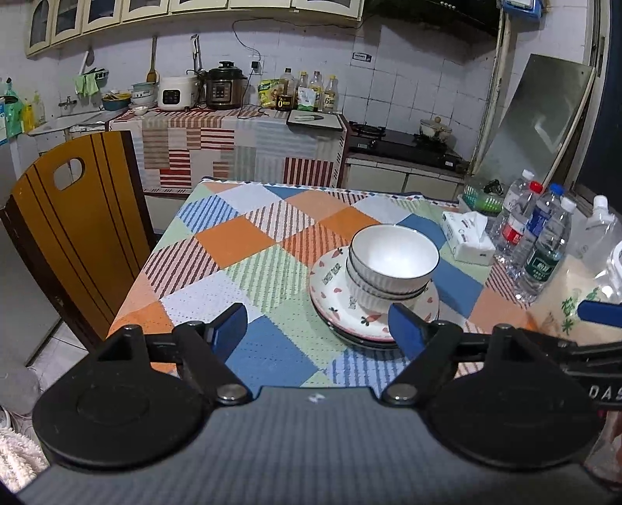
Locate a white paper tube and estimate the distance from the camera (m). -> No white paper tube in view
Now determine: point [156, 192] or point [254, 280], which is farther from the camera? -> point [156, 192]
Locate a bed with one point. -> No bed in view
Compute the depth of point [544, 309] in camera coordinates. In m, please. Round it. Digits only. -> 0.39
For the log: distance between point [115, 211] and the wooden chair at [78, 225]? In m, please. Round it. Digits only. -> 0.13
